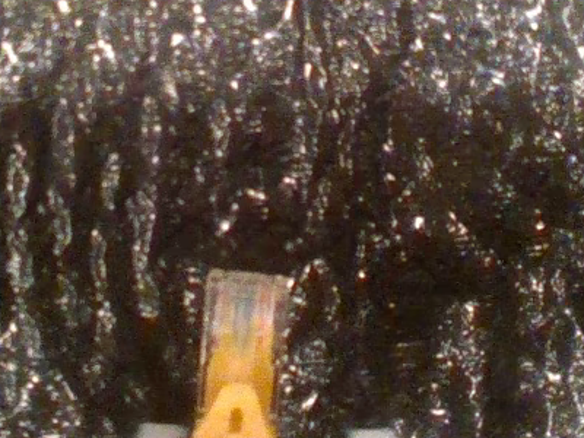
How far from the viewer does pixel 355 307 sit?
0.441 ft

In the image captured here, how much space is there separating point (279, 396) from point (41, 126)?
0.176 ft

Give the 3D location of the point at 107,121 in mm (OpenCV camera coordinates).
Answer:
(-26, -14, 125)

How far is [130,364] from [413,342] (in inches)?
1.72

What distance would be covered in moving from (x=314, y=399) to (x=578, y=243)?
4.6 cm

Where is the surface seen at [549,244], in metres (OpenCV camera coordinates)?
(0.038, 0.004, 0.133)

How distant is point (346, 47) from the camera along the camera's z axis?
124 mm

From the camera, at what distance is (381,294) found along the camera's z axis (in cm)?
13.4

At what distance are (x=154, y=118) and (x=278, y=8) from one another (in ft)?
0.075

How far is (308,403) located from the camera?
0.454 feet

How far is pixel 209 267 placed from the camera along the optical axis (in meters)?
0.132

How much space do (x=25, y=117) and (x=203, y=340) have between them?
41 millimetres

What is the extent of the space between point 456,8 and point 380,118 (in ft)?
0.059

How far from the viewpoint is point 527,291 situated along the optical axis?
0.135 metres

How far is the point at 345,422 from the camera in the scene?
0.458 feet

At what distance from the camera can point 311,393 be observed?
0.452 ft

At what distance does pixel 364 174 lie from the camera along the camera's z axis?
5.09 inches

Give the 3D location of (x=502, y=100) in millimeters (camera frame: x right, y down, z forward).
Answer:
(30, -17, 127)
